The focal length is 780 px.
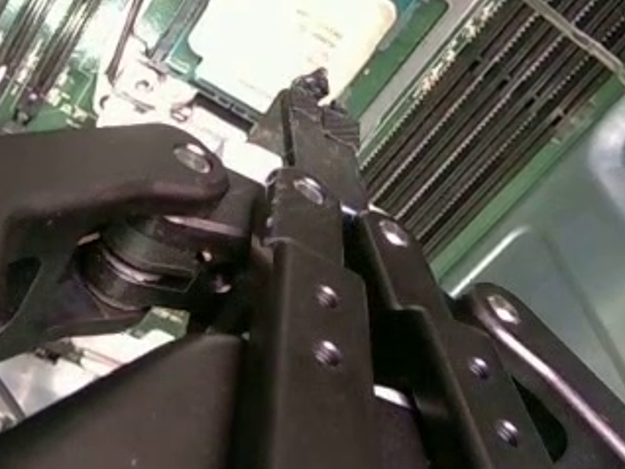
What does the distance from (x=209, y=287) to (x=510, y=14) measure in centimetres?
12.4

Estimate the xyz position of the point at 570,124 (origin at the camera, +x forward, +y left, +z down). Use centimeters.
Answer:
(22.6, -7.3, -3.2)

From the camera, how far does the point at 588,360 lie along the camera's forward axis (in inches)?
7.70

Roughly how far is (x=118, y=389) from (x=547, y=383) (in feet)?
0.22

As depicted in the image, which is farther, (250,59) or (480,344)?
(250,59)

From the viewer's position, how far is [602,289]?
20.2 centimetres

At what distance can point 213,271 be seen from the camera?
11.8 centimetres

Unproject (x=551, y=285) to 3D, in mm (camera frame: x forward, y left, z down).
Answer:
(218, -64, 13)

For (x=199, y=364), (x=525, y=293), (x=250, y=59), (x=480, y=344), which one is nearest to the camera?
(x=199, y=364)

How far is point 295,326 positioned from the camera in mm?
88

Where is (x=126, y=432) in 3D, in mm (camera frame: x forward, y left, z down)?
(72, 17, 18)

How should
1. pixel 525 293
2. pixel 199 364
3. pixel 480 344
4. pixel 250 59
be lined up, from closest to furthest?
pixel 199 364 → pixel 480 344 → pixel 250 59 → pixel 525 293

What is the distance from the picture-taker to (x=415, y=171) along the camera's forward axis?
22.8 cm

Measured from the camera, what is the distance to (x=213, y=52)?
0.20m

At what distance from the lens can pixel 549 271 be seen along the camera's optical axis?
220 mm

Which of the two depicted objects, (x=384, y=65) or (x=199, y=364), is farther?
(x=384, y=65)

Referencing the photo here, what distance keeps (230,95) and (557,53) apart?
8.8cm

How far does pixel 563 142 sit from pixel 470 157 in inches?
1.08

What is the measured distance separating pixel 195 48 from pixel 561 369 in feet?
0.40

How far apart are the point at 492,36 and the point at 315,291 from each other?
131mm

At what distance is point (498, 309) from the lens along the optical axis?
127 mm

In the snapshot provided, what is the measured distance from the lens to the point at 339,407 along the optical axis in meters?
0.08
